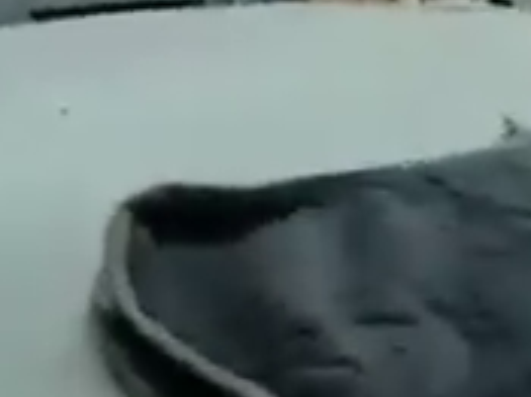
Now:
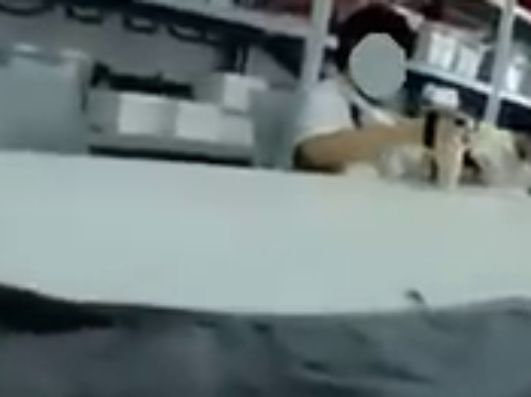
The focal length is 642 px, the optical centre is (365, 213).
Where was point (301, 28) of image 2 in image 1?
out of view
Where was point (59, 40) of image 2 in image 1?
out of view
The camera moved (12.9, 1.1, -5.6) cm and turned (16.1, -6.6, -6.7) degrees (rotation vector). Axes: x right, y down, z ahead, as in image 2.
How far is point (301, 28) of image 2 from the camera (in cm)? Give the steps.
Same point in image 1: out of view, so can't triangulate
Estimated depth ≈ 275.9 cm
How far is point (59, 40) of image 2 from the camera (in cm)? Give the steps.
Same point in image 1: out of view, so can't triangulate
Estimated depth ≈ 253.9 cm
